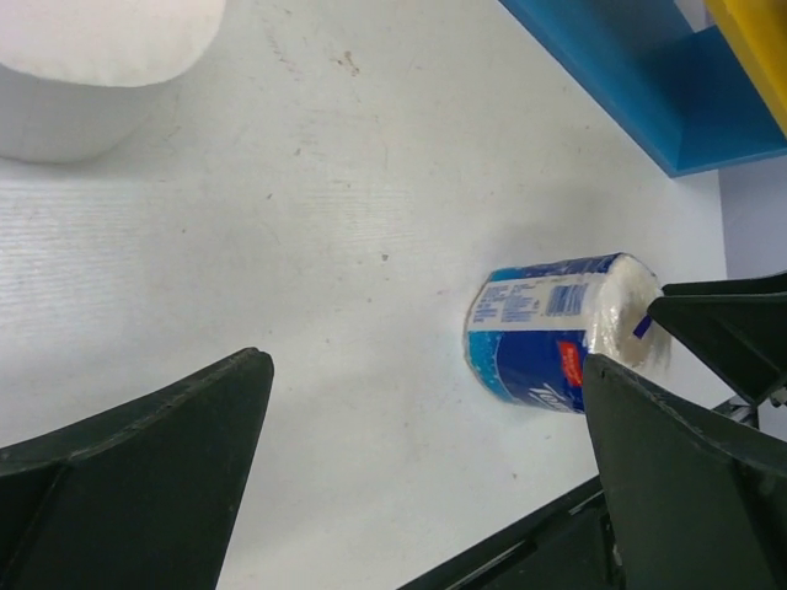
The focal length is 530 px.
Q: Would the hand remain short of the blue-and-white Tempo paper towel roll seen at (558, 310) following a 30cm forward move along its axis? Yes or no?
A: No.
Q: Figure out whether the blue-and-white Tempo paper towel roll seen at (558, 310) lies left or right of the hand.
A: right
